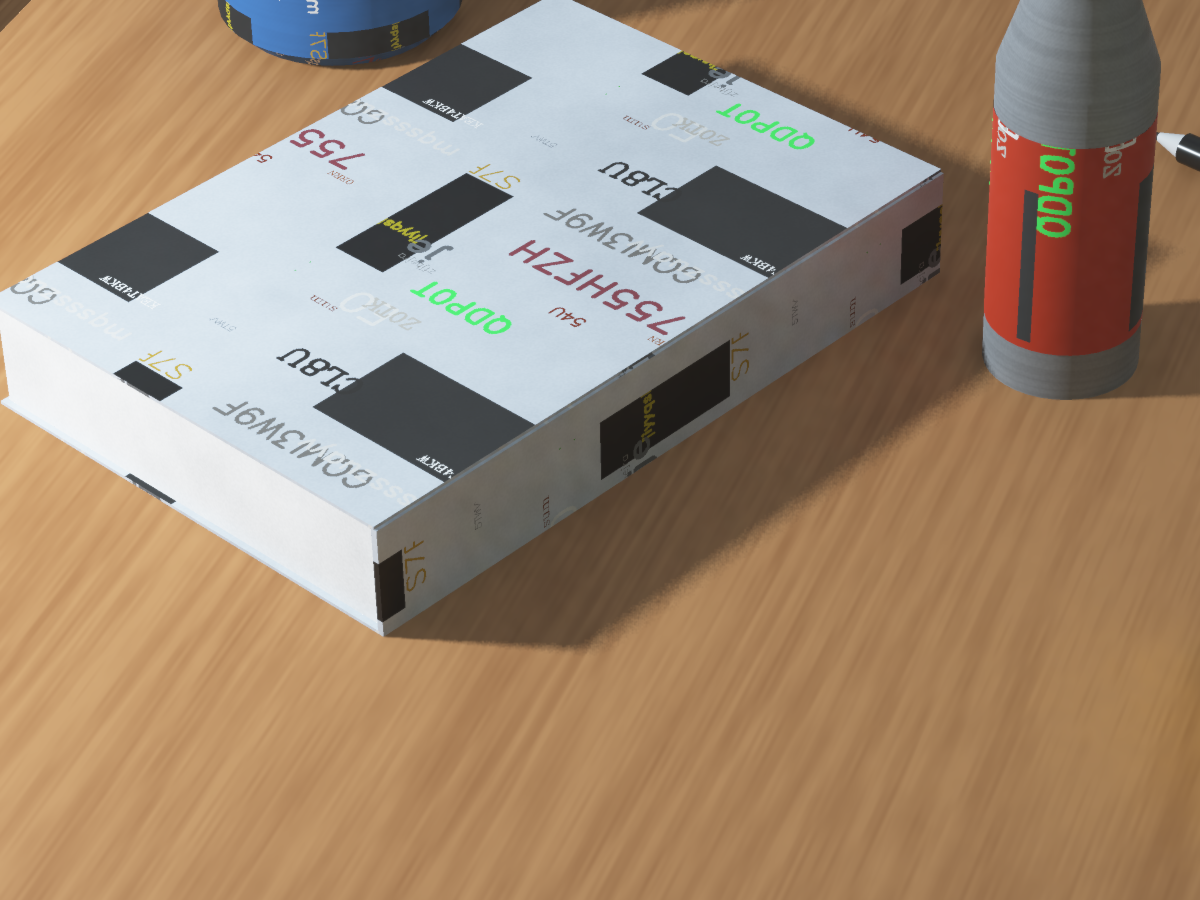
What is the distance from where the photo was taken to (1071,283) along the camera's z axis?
1036 millimetres

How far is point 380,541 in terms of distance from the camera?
0.965 m

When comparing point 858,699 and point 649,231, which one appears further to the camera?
point 649,231

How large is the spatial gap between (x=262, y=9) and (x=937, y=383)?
0.269 meters

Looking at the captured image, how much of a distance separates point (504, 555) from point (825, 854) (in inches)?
5.55

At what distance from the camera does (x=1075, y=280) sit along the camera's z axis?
1.036 meters

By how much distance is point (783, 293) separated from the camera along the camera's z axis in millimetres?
1055

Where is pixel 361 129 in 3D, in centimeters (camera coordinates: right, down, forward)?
(-6.9, -9.3, 111.5)

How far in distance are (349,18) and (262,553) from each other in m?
0.247

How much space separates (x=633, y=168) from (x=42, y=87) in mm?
219

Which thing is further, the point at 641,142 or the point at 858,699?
the point at 641,142

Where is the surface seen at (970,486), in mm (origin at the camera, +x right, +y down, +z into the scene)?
(100, 10, 1028)

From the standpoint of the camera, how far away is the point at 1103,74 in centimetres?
100.1

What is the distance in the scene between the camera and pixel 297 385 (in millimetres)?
1012

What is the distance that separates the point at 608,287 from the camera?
1.046m

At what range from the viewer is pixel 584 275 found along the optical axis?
1.051 metres

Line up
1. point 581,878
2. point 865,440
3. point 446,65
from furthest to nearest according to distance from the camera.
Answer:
point 446,65, point 865,440, point 581,878

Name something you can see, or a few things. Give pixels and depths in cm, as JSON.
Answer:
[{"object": "book", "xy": [466, 303], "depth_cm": 104.1}]
